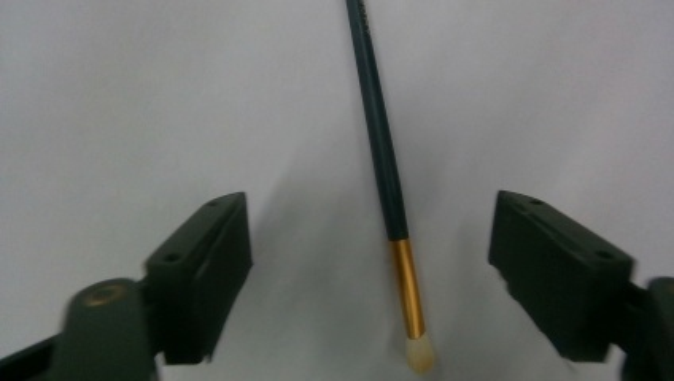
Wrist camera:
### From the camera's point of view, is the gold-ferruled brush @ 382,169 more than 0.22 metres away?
no

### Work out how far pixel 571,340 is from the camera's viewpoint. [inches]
2.7 inches

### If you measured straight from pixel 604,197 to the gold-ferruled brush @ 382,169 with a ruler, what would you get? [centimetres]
8.7 centimetres

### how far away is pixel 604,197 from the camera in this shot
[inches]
5.1 inches

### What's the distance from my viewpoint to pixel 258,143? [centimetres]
12.4 centimetres

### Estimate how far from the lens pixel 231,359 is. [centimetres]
12.9 centimetres

